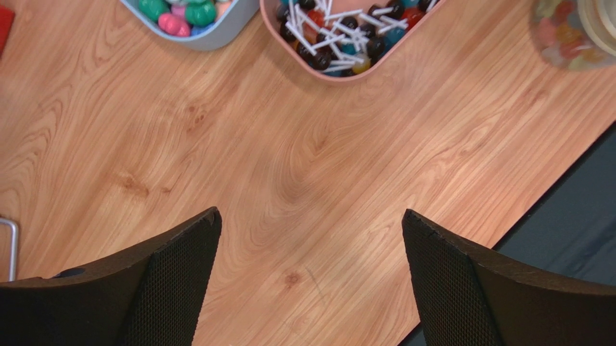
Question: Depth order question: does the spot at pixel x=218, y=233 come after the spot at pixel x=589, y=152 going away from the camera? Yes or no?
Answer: no

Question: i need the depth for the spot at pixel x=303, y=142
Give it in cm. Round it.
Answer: 27 centimeters

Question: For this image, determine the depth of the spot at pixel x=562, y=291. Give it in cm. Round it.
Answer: 6 centimeters

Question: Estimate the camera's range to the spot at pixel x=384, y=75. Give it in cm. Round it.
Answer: 26 centimeters

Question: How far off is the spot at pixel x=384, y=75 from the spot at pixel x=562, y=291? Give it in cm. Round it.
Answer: 23 centimeters

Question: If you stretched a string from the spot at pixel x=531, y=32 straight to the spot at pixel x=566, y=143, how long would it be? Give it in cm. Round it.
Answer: 9 centimeters

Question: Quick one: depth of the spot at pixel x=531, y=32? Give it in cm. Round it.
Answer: 24 centimeters

